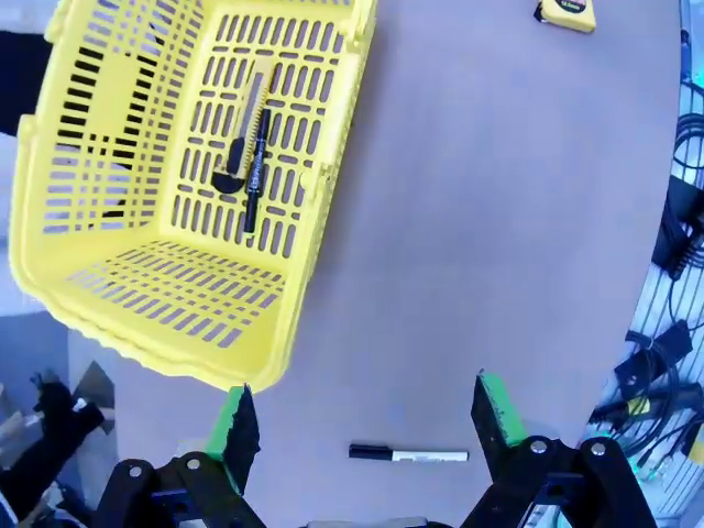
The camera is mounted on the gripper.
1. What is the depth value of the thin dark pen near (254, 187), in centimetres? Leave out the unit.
38.1
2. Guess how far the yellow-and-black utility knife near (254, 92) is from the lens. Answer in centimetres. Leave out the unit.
37.0
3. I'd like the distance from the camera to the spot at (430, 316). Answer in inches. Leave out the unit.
15.5
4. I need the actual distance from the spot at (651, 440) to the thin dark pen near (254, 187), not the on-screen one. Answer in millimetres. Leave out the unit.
697
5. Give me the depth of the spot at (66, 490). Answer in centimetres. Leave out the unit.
186.6
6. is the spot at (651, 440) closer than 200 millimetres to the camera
no
